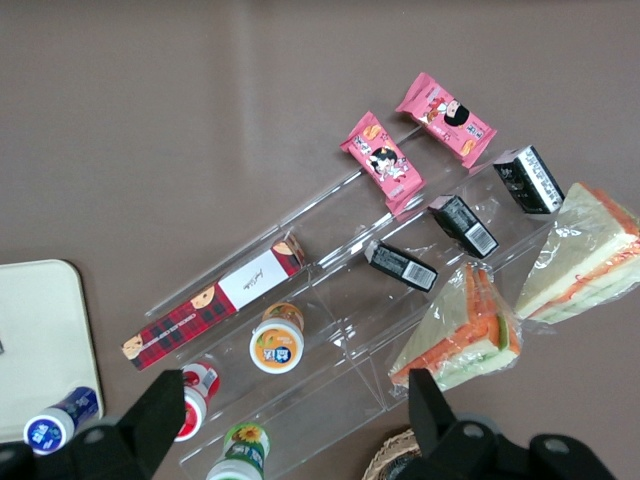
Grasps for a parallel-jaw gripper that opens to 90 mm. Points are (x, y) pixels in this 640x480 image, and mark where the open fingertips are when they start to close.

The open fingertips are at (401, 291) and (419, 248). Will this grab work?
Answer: Yes

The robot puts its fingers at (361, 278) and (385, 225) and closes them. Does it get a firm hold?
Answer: Yes

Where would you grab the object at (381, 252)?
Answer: [[387, 282], [409, 243]]

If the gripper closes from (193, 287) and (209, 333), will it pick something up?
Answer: Yes

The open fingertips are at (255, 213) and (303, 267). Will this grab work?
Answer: No

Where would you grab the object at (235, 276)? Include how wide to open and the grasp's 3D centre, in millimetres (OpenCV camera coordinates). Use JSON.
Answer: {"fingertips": [[202, 278], [233, 322]], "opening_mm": 67, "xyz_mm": [-133, 75, 482]}

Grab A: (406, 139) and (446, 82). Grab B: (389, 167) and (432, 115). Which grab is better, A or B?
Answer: A

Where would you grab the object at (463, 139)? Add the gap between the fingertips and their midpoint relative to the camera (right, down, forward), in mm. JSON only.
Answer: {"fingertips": [[418, 148], [446, 84]], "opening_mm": 89, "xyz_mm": [141, -162, 501]}

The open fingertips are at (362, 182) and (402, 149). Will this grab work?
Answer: Yes

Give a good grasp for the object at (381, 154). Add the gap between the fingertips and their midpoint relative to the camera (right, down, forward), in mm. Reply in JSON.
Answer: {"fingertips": [[361, 181], [402, 148]], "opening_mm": 69, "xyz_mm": [76, -99, 509]}

